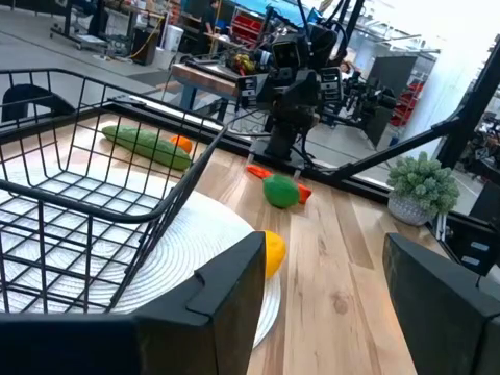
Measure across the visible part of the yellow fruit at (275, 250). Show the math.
Physical span ≈ 4.2 cm
Endpoints: (275, 233), (276, 271)
Span in pixels = sqrt((276 - 275)^2 + (271 - 233)^2) = 38 px
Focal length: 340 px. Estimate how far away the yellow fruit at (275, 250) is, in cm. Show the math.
Depth = focal length * physical span / span in pixels = 340 * 4.2 / 38 = 37.6 cm
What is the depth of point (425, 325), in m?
0.08
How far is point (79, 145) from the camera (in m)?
0.51
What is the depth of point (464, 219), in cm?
83.7
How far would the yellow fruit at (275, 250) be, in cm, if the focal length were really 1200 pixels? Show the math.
Depth = focal length * physical span / span in pixels = 1200 * 4.2 / 38 = 132.6 cm
